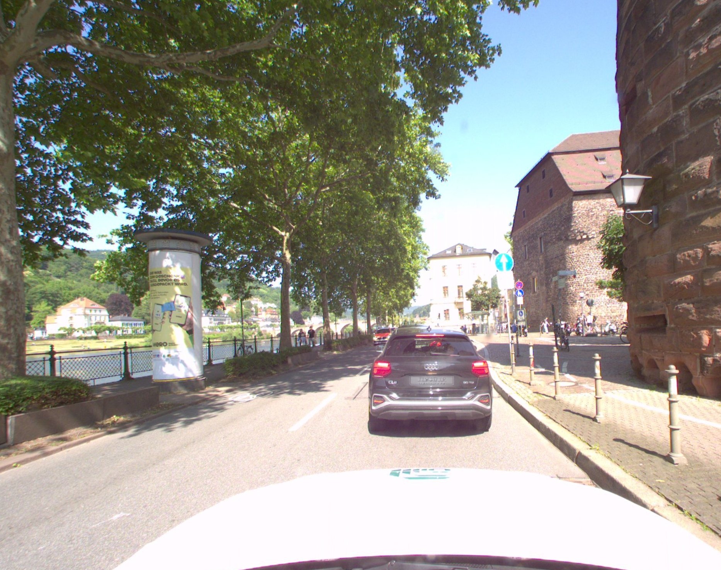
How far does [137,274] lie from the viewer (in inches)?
813

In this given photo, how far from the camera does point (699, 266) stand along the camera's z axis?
513 centimetres

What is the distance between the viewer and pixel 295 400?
8195mm

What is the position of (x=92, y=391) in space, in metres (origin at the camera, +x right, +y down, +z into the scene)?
(-4.70, 1.91, 7.31)

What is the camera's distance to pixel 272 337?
26.2 metres

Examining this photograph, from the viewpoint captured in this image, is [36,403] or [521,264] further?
[521,264]

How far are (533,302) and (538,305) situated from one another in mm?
1688

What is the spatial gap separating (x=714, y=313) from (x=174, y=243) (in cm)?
1189

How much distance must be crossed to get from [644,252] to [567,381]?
2958mm

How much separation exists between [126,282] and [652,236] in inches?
904

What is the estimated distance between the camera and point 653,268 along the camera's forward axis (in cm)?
602

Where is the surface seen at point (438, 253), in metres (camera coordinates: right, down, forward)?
(14.98, -5.64, 69.74)

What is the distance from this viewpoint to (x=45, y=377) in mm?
6933

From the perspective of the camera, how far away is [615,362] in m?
9.58

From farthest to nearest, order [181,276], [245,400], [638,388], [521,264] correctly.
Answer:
1. [521,264]
2. [181,276]
3. [245,400]
4. [638,388]

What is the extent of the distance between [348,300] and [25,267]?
4294cm

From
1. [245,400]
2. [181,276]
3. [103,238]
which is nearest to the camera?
[245,400]

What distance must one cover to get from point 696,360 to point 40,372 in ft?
34.7

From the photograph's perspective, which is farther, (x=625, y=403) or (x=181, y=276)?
(x=181, y=276)

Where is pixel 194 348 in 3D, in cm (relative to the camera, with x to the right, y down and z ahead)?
(-447, 180, 1103)

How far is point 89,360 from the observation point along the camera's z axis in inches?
489

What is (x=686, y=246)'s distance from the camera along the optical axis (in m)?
5.37

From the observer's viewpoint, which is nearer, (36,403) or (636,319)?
(36,403)
